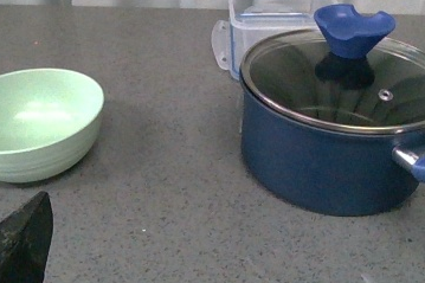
Measured against the claw, the green bowl seen at (24, 122) lies left.
Depth-wise, along the approach, the green bowl seen at (24, 122) lies in front of the fingers by 0.310 m.
